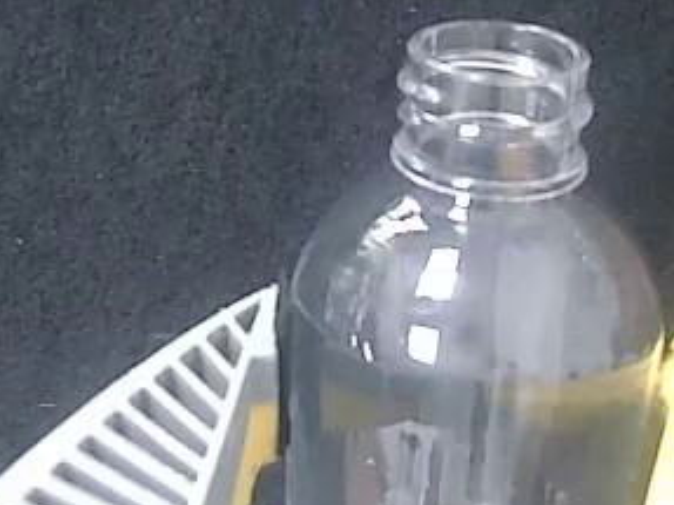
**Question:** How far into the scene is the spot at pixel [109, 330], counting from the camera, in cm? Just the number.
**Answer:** 20.0

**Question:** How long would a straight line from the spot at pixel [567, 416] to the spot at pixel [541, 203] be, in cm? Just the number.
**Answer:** 2.2

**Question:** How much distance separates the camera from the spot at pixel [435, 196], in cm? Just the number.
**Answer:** 11.1

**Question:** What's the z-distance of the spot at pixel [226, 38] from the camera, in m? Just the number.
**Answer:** 0.212

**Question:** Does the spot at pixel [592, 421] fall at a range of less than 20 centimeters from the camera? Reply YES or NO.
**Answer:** YES

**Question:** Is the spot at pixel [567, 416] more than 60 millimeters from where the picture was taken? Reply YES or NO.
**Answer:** YES

